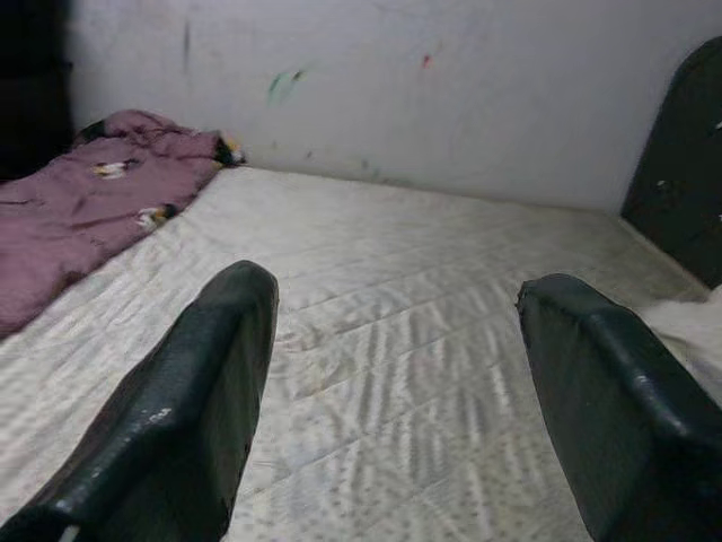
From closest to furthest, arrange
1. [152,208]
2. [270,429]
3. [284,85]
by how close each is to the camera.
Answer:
[270,429] → [152,208] → [284,85]

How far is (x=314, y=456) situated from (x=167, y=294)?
437 mm

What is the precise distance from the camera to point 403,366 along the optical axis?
2.373 feet

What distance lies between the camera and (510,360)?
2.524 feet

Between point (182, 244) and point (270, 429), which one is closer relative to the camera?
point (270, 429)

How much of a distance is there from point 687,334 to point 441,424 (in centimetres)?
42.6

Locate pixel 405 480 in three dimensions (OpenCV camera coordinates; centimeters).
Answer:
(5.5, 25.0, 54.1)

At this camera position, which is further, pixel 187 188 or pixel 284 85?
pixel 284 85

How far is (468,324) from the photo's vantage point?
85.2 cm

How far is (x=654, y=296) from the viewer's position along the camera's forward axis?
104.7cm

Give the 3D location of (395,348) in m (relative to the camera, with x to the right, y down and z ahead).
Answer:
(0.060, 0.135, 0.762)

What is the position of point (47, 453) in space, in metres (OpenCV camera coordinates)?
(-0.352, 0.211, 0.527)

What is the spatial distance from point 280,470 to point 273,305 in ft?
1.63

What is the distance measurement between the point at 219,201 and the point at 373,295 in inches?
23.00

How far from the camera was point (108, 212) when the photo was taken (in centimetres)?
103.9

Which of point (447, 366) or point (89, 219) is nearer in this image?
point (447, 366)

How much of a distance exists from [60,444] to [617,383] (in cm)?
63.6

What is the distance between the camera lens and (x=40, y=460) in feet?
1.70

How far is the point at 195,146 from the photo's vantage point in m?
1.43

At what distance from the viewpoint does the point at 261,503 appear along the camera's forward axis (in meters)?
0.50

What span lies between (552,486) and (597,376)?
1.911 feet

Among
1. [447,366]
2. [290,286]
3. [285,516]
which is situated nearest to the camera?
[285,516]

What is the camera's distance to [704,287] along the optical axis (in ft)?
3.61
